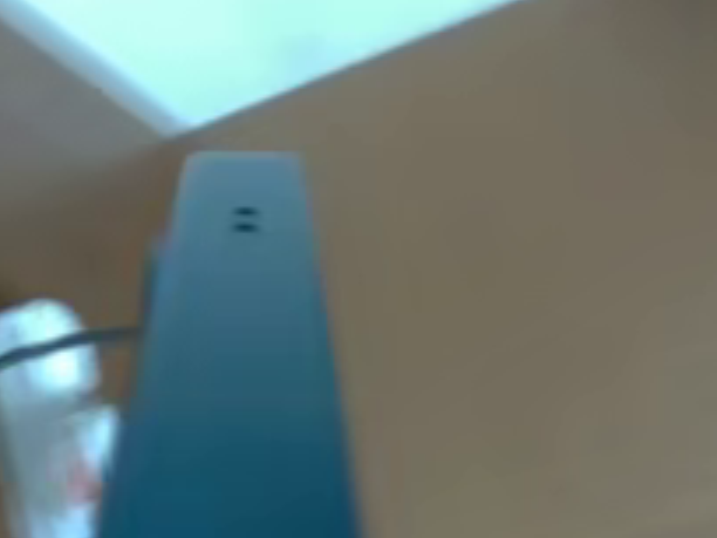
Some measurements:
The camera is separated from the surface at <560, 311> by 878 mm.
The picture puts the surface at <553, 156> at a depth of 891 mm.
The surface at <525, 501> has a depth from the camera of 868 mm.
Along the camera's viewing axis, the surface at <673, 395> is 852 mm out.
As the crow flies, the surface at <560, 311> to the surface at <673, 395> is 101 mm.
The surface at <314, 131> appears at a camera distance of 936 mm.
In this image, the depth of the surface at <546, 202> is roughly 889 mm.
